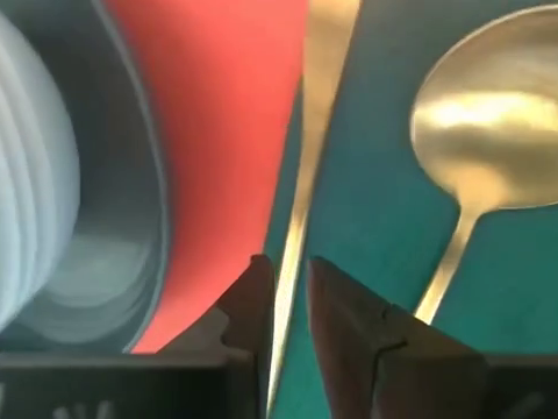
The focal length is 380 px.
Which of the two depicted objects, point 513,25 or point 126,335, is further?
point 126,335

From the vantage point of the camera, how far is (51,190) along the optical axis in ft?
0.394

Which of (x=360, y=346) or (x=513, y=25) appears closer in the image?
(x=360, y=346)

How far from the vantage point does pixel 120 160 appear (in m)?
0.157

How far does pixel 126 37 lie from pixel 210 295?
0.364 ft

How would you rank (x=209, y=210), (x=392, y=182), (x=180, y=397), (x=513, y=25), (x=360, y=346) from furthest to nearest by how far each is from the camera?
(x=209, y=210) > (x=392, y=182) > (x=513, y=25) > (x=360, y=346) > (x=180, y=397)

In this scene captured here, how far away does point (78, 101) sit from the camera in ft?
0.499

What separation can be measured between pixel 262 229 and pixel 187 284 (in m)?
0.049

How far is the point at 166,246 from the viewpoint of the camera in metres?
0.161

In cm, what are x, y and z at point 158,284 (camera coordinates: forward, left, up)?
(16.2, 5.3, -3.3)

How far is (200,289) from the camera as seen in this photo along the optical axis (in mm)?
169

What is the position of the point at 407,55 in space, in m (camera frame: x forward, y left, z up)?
(0.111, -0.037, 0.045)

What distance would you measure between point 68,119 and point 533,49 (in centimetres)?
14.8

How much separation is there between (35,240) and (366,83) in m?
0.116

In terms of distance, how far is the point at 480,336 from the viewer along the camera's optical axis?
131 mm

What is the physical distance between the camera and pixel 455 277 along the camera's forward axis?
12.8cm

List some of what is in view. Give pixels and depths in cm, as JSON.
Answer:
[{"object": "gold utensil", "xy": [317, 128], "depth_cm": 12.6}]

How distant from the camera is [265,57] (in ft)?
0.412
